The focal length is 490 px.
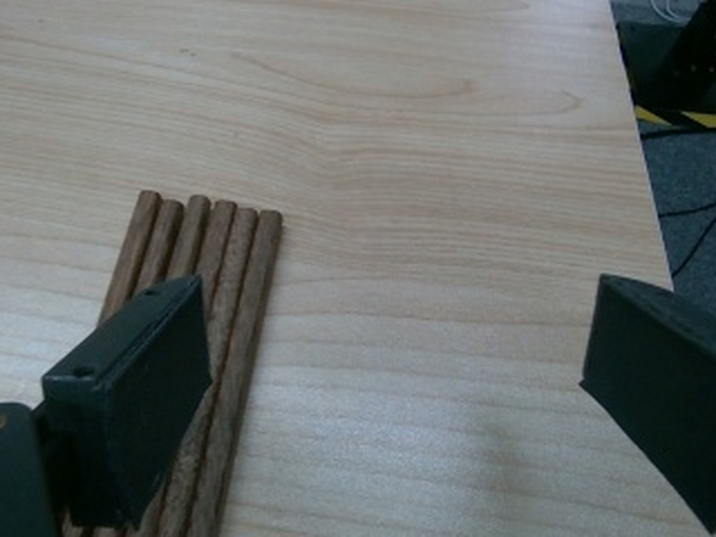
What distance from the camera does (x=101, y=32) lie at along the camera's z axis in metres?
0.21

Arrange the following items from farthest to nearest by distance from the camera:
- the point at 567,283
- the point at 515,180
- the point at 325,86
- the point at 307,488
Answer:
1. the point at 325,86
2. the point at 515,180
3. the point at 567,283
4. the point at 307,488

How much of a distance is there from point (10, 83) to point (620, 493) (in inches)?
9.74

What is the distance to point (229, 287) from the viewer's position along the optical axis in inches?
5.32

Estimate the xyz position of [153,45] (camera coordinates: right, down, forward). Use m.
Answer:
(-0.086, -0.093, 0.202)

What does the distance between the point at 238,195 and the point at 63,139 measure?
0.07 meters

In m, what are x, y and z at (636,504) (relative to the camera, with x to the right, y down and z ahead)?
(0.067, 0.057, 0.117)

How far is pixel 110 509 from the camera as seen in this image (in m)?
0.07

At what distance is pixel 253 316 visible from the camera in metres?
0.13

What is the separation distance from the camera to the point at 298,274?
14.7cm

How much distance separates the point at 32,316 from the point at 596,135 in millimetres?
198

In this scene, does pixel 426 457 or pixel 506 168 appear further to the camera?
pixel 506 168

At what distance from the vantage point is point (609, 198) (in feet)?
0.54

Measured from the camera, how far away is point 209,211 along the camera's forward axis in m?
0.15

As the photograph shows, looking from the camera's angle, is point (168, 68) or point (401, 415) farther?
point (168, 68)

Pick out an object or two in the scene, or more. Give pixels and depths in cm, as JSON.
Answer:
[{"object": "chopsticks", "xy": [218, 258], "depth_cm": 14.2}]

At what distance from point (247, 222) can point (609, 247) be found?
4.50 inches

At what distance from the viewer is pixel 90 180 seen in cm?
16.3
